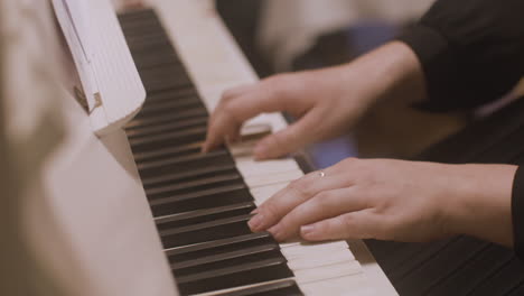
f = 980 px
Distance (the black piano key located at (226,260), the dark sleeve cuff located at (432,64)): 12 inches
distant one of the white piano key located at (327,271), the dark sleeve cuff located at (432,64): the dark sleeve cuff
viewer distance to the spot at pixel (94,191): 26 inches
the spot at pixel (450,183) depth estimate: 28 inches
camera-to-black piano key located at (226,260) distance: 28 inches
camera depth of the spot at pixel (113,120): 27 inches
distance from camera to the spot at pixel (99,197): 26 inches
